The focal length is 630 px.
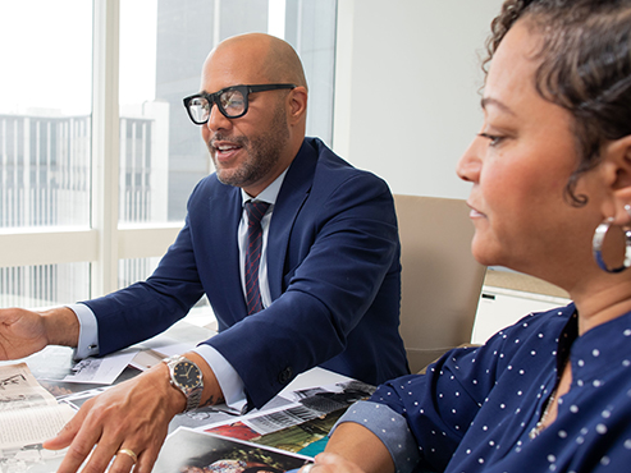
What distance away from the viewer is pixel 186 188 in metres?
3.91

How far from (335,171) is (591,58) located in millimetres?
1100

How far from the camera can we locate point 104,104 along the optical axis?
3422 mm

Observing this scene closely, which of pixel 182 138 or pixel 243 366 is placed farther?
pixel 182 138

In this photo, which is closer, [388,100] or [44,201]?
[44,201]

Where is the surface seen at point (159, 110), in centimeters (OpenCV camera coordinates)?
(-95, -77, 374)

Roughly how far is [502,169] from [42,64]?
317 centimetres

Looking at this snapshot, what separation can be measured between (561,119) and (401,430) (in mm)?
528

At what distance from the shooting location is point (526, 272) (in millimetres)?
740

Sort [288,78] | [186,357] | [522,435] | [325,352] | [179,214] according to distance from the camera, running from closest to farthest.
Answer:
1. [522,435]
2. [186,357]
3. [325,352]
4. [288,78]
5. [179,214]

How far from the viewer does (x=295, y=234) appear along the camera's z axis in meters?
1.63

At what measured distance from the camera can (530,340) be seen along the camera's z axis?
85 cm

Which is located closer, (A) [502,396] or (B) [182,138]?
(A) [502,396]

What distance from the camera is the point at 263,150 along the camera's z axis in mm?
1797

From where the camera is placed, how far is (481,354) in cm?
97

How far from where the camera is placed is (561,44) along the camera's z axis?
0.65 meters

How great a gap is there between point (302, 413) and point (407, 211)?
1.03 m

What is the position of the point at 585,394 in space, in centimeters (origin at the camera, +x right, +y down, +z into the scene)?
(23, 14, 58)

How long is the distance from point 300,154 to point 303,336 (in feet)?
2.41

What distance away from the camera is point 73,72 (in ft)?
11.1

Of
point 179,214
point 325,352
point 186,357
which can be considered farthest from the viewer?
point 179,214

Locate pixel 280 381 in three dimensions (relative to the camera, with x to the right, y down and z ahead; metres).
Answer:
(-0.06, 0.26, 1.14)

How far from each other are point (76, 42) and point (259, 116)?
2083mm
